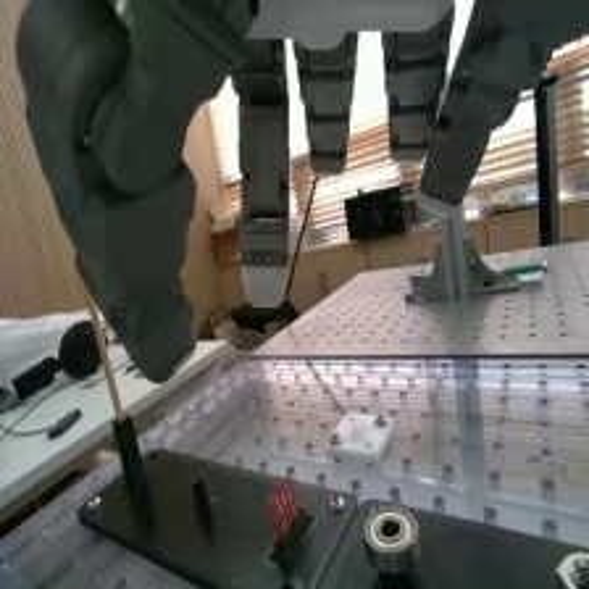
Of the point at column 364, row 222 and the point at column 59, row 556, which one is farther from the camera?
the point at column 364, row 222
How far away from the viewer does the small black holder at column 295, row 540 sit?
around 18.9 centimeters
For the point at column 540, row 235 and the point at column 269, row 537, whose distance to the camera is larger?
the point at column 540, row 235
